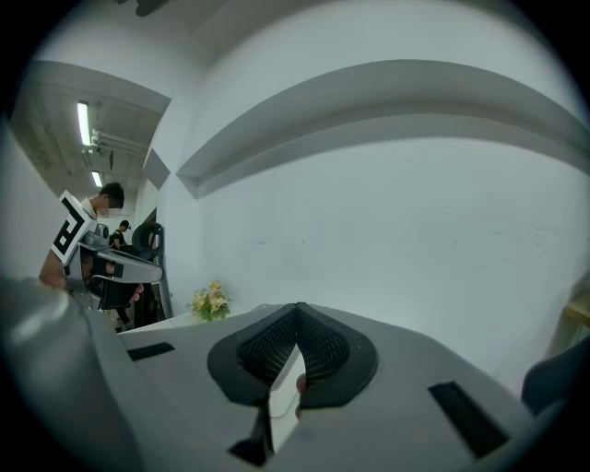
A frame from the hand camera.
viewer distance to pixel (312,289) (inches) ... 16.5
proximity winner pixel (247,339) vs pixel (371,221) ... pixel (247,339)
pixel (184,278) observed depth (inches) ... 27.2
